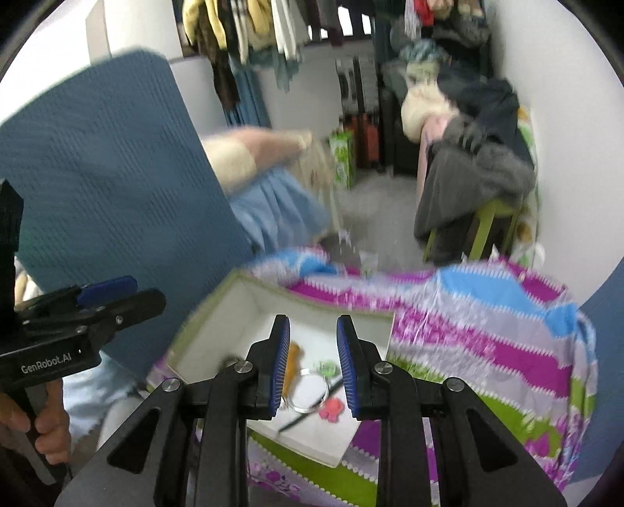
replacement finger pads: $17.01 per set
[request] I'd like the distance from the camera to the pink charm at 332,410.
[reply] 27.8 cm.
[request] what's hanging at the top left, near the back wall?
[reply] clothes
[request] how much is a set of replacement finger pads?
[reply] $17.01
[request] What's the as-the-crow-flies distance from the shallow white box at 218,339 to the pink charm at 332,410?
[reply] 20.2 cm.
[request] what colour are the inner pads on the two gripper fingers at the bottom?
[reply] blue
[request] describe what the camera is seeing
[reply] A black gripper with two fingers is held over an open shallow box of small items on a striped, patterned cloth, in a cluttered room with clothes hanging and piled up at the back.
